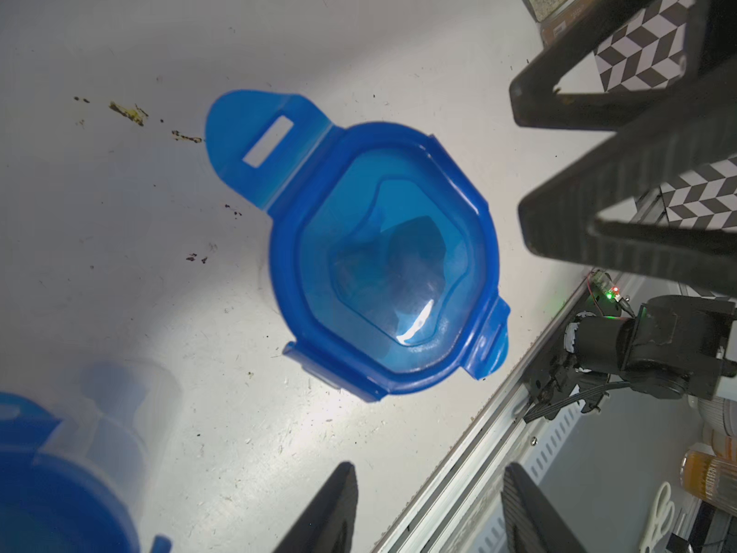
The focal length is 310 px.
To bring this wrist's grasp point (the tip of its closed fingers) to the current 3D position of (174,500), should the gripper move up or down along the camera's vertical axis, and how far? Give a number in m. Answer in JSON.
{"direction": "down", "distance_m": 0.073}

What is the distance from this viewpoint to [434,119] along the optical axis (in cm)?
28.9

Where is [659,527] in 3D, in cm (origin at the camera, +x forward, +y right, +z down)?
(43.6, 49.9, 40.4)

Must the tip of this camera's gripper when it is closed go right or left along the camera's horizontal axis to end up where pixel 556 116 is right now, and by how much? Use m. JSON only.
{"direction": "right", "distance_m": 0.055}

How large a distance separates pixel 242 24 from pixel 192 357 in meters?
0.206

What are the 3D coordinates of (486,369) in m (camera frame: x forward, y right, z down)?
(0.126, 0.051, 0.038)

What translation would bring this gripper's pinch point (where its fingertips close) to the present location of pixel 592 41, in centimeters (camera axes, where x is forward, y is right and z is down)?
(0.3, 5.7, -12.7)

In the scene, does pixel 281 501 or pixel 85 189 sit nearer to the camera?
pixel 85 189

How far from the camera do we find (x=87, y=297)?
0.194 m

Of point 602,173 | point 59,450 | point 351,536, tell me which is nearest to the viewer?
point 602,173

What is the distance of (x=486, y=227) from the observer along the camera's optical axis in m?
0.120

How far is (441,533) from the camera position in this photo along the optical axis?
0.276 meters

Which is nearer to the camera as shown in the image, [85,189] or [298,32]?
[85,189]

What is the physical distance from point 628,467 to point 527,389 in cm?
27.7

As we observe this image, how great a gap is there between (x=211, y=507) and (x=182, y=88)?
0.807ft

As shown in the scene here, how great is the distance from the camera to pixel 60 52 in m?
0.196

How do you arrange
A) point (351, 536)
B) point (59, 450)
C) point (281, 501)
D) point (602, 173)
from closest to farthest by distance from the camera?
point (602, 173) → point (351, 536) → point (59, 450) → point (281, 501)

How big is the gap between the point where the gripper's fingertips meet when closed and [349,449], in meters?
0.175

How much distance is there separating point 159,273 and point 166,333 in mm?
34

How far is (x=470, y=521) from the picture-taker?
289 mm

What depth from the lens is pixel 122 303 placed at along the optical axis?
0.653 feet

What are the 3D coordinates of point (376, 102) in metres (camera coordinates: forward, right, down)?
(0.266, 0.010, -0.134)

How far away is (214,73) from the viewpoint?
22.2cm

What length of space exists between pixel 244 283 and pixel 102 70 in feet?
0.418

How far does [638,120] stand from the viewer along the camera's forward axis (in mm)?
55

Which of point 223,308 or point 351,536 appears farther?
point 223,308

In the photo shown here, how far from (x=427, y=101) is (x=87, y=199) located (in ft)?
0.822
